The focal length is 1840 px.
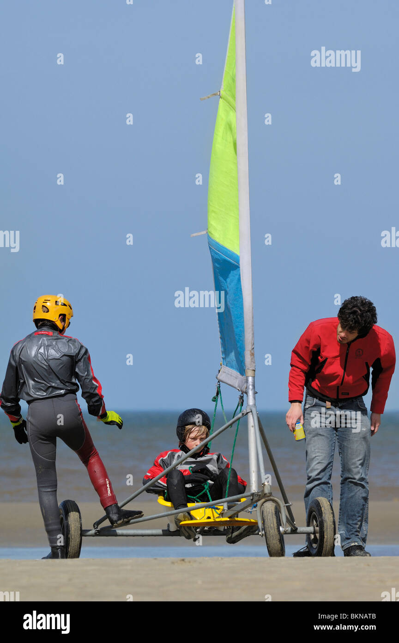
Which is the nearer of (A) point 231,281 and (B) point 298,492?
(A) point 231,281

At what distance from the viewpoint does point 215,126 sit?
13461 mm

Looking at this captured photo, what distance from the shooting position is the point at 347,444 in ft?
40.0

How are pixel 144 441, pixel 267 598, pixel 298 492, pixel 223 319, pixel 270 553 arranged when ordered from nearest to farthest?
pixel 267 598 → pixel 270 553 → pixel 223 319 → pixel 298 492 → pixel 144 441

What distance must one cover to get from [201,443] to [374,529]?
36.4ft

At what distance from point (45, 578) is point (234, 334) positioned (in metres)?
3.89

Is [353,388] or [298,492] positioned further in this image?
[298,492]

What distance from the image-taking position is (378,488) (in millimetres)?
33781

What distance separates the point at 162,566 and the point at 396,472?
30.9m

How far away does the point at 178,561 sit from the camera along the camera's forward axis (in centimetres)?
1057

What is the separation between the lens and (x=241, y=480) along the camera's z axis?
12.8 metres

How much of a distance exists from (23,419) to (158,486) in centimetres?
107

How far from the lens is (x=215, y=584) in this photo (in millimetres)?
9023

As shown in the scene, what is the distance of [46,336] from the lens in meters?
12.1

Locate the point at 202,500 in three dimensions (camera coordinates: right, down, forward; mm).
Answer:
(21, 1238, 12781)

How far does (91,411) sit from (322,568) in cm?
266

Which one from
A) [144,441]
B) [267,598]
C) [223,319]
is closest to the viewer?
[267,598]

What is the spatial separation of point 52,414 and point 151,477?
1.21 meters

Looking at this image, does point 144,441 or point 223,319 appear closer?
point 223,319

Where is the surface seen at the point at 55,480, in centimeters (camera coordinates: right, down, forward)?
(-94, 103, 1198)

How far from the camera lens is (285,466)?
41.3 m

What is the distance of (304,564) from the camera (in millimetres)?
10242
